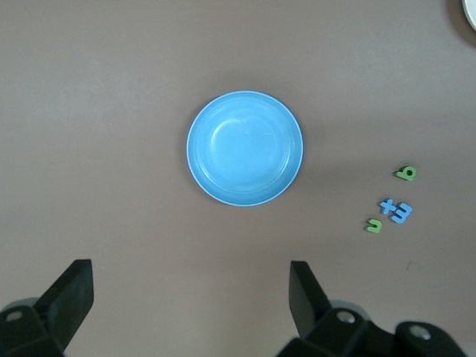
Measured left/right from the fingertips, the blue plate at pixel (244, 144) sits 6.8 cm to the right.
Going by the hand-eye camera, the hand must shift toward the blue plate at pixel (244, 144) up.
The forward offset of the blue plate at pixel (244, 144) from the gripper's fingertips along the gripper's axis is 43.2 cm.
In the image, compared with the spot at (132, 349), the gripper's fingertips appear higher.
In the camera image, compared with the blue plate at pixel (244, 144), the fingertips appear lower.
